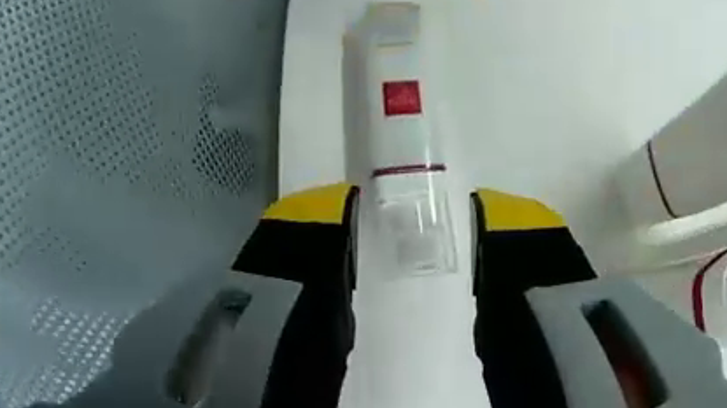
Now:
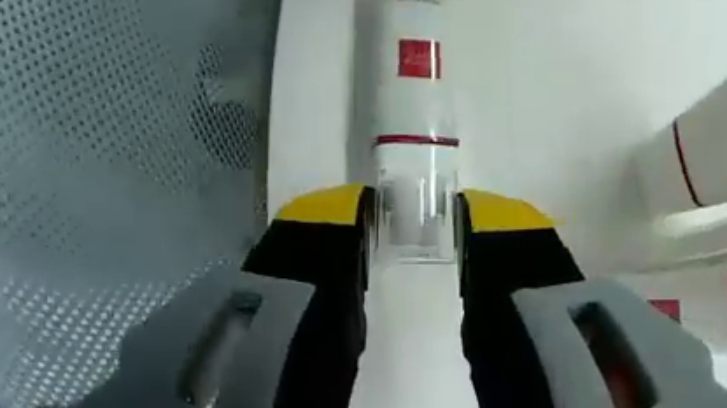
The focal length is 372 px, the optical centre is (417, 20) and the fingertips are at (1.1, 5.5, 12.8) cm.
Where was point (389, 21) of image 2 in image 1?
[373, 66]
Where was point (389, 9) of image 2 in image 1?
[372, 55]
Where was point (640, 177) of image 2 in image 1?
[620, 193]
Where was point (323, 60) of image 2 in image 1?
[322, 90]
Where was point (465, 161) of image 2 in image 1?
[453, 183]
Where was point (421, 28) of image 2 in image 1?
[403, 69]
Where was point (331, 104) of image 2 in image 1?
[330, 131]
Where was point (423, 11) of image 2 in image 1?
[404, 53]
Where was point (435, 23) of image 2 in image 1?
[416, 63]
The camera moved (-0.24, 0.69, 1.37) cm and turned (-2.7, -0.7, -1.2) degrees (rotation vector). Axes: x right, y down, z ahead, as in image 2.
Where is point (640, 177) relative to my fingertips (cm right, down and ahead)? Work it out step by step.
Same point in image 1: (620, 193)
Lens distortion: too large to triangulate
Depth by eye ≈ 13.5 cm
Right of the camera ≈ 10.1 cm
Down from the camera ≈ 7.1 cm
From the fingertips = (right, down, depth) - fingertips = (10.1, 7.1, 13.5) - (1.1, 5.5, 12.8) = (9.0, 1.6, 0.7) cm
Is that point where the fingertips would close? no
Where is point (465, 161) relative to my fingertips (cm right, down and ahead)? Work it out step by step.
Same point in image 1: (453, 183)
Lens distortion: small
With the camera's turn undone = (453, 183) rotated by (2.7, 0.7, 1.2) degrees = (454, 163)
Shift in x = 454 - 465 = -11 px
Pixels from centre = 454 - 417 = 37 px
Depth = (focal length * move right - pixels from centre * move ahead) / shift = (372 * (-0.24) - 37 * 1.37) / (-11) = (-89.28 - 50.69) / (-11) = -139.97 / (-11) = 12.7 cm
Right of the camera ≈ 1.7 cm
Down from the camera ≈ 5.1 cm
From the fingertips = (right, down, depth) - fingertips = (1.7, 5.1, 12.7) - (1.1, 5.5, 12.8) = (0.6, -0.4, -0.1) cm
Is that point where the fingertips would close? yes
